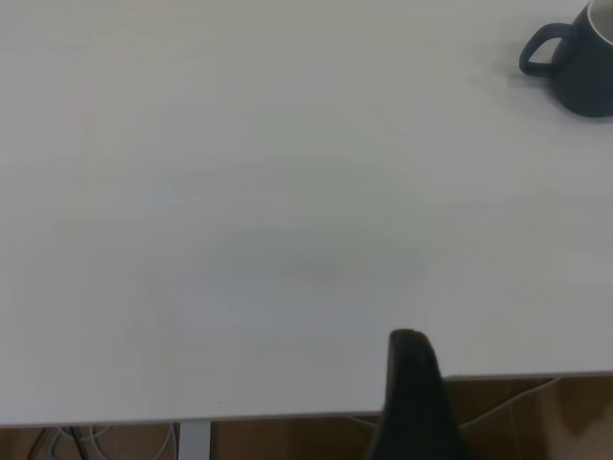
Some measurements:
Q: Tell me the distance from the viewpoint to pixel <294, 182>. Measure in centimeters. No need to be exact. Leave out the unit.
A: 53
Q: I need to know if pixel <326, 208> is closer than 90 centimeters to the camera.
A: yep
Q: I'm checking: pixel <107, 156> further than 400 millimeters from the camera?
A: yep
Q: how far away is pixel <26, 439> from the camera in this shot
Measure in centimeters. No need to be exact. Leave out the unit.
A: 150
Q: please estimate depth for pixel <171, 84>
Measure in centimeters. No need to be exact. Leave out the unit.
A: 57
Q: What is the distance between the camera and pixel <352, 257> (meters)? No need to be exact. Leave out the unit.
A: 0.50
